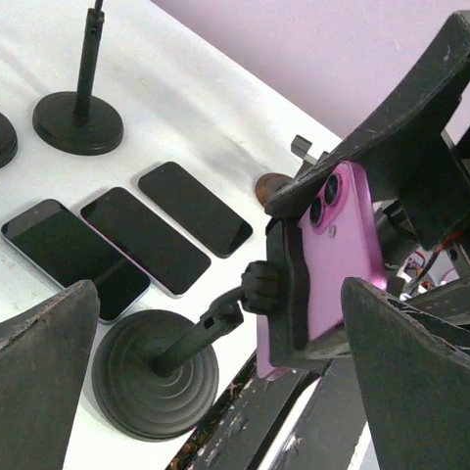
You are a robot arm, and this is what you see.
Input: If the two vertical halves of the frame changed places, would the purple phone at (337, 224) be found to the left of the centre line?
Output: Yes.
Input: Swiping the purple phone at (337, 224) toward the gripper: left or right, from the camera's view?
Output: Left.
